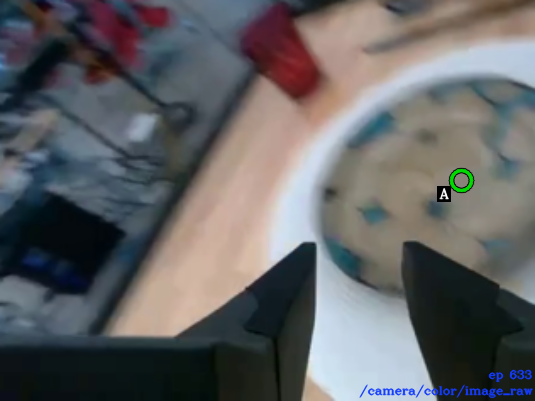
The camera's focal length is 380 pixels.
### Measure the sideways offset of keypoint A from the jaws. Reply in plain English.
To line the gripper up with keypoint A, it needs to move 10.2 centimetres to the right.

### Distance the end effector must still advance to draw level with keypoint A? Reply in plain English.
Along the tool axis, keypoint A sits beyond the tool tip by 20.1 centimetres.

